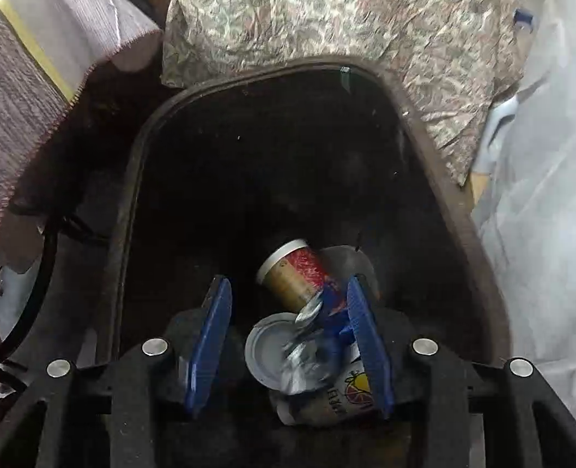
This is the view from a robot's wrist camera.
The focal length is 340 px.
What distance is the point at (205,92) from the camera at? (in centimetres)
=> 26.1
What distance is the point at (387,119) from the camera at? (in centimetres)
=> 22.7
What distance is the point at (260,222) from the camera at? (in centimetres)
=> 40.5
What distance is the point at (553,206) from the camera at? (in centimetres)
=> 19.7
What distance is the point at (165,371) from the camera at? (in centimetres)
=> 7.2
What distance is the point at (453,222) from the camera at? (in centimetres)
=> 15.7
